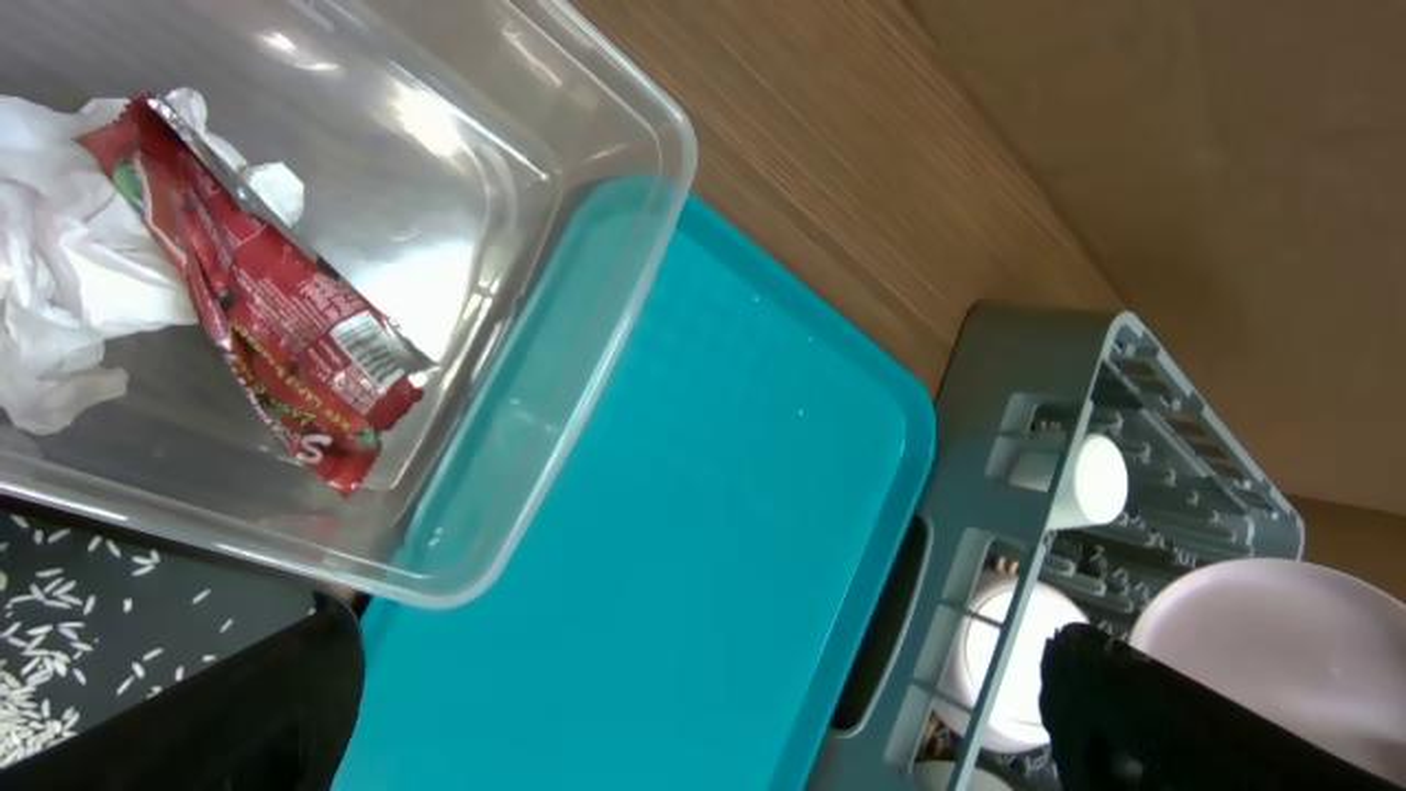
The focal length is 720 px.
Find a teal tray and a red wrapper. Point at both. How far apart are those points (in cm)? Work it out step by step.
Teal tray: at (638, 669), depth ~ 38.6 cm
Red wrapper: at (315, 350), depth ~ 26.1 cm
Gap across the image ~ 19.6 cm
Depth gap = 38.6 - 26.1 = 12.5 cm
Straight-line distance = sqrt(gap across the image**2 + depth gap**2) = sqrt(19.6**2 + 12.5**2) = 23.2 cm
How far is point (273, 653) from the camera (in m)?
0.077
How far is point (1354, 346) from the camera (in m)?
0.572
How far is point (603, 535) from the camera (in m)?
0.364
